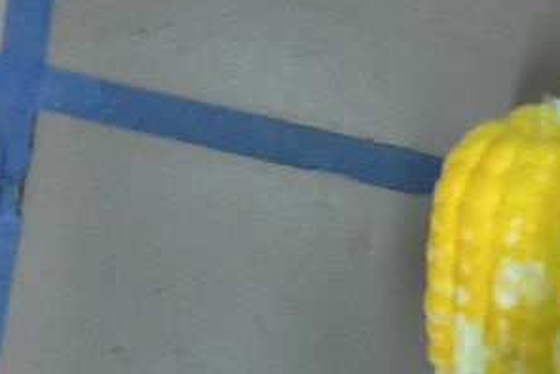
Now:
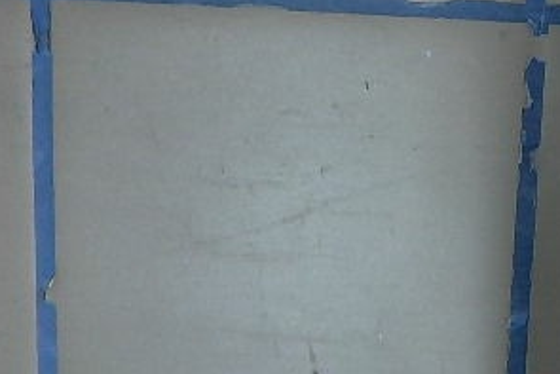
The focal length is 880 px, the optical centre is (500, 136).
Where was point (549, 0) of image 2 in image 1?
out of view
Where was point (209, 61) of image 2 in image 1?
[348, 292]
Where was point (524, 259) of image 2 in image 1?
out of view
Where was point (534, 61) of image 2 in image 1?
out of view
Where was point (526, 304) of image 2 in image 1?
out of view
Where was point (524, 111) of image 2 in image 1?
out of view
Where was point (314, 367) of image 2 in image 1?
out of view
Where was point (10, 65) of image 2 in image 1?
out of view
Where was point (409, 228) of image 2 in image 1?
out of view
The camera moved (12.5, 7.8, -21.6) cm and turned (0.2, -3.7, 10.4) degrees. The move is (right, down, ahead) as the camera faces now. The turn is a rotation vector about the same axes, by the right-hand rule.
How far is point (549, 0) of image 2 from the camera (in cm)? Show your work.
Same point in image 1: out of view, so can't triangulate
Depth ≈ 42.1 cm
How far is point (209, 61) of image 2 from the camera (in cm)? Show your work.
Same point in image 1: (348, 292)
Lens distortion: small
Corrected for the turn = (348, 292) rotated by (-0.2, 3.7, -10.4) degrees = (436, 313)
Shift in y = 313 − 61 = 252 px
Pixels from centre = 313 − 136 = 177 px
Depth = (focal length × move down − pixels from centre × move ahead) ÷ shift = (880 × 7.8 − 177 × (-21.6)) ÷ 252 = (6864 − (-3823.2)) ÷ 252 = 10687.2 ÷ 252 = 42.4 cm
